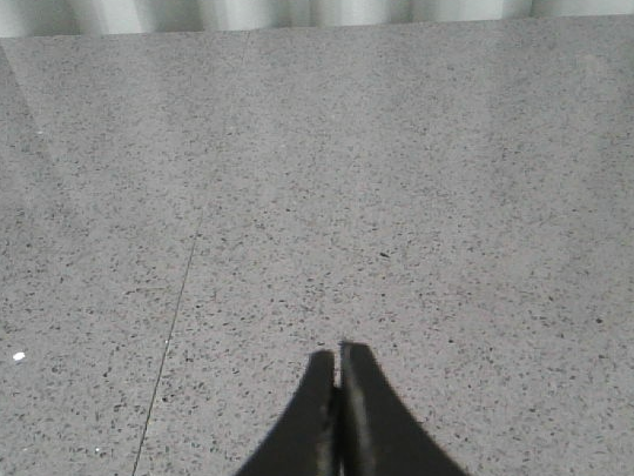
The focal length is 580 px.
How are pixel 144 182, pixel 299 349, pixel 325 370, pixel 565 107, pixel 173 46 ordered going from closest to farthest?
pixel 325 370
pixel 299 349
pixel 144 182
pixel 565 107
pixel 173 46

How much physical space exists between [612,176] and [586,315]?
14.0 centimetres

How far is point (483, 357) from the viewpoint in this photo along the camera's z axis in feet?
0.999

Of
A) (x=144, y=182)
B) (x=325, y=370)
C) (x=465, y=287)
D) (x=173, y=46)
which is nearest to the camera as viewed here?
(x=325, y=370)

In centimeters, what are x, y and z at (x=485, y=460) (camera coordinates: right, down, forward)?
(7.7, 10.1, 26.4)

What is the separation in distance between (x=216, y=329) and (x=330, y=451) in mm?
255

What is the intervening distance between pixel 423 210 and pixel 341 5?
0.326 meters

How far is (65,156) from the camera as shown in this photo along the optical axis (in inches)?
18.23

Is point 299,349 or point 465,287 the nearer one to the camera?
point 299,349

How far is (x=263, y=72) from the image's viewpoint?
1.829ft

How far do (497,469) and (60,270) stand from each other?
277mm

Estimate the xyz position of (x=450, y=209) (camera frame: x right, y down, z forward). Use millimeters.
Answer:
(92, -19, 395)

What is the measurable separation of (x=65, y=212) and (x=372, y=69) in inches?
12.00

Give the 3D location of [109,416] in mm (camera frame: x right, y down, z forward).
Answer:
(-102, 88, 290)

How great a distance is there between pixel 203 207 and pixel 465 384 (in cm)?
21.6

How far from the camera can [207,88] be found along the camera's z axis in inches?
21.18

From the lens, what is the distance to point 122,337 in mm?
326

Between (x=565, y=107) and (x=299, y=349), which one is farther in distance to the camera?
(x=565, y=107)

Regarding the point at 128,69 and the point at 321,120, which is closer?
the point at 321,120

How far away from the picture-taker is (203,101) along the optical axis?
520 mm

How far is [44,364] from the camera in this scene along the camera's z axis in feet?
1.034

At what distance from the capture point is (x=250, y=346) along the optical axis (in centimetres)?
31.8

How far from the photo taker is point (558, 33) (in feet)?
1.947
